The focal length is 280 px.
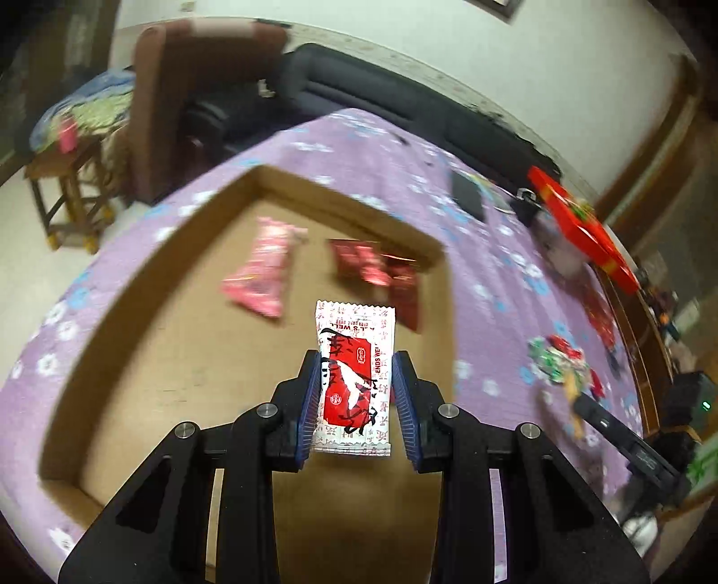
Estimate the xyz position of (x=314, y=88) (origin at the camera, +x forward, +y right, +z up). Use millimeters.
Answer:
(1189, -220, 1115)

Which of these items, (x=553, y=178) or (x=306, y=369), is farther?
(x=553, y=178)

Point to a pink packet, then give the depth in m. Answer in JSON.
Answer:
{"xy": [265, 270], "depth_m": 0.186}

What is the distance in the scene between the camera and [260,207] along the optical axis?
0.251m

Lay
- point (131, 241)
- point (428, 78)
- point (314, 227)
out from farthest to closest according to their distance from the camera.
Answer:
point (428, 78) → point (314, 227) → point (131, 241)

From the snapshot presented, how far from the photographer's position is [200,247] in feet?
0.624

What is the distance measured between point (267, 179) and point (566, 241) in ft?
1.906

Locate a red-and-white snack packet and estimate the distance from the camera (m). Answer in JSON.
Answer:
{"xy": [355, 378], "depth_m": 0.113}

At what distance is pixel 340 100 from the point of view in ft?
4.008

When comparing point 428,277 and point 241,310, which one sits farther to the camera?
point 428,277

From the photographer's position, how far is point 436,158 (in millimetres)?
567

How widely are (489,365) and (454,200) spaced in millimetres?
306

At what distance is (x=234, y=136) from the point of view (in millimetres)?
977

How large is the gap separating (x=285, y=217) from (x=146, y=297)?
0.154 m

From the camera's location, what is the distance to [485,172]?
1.338 metres

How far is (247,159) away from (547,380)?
1.503 ft

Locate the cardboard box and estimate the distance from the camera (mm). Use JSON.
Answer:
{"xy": [135, 288], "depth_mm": 127}

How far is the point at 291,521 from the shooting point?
0.113 meters

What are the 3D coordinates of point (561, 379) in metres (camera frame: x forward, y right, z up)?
(0.267, 0.261, -0.108)

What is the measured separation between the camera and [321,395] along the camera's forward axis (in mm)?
109
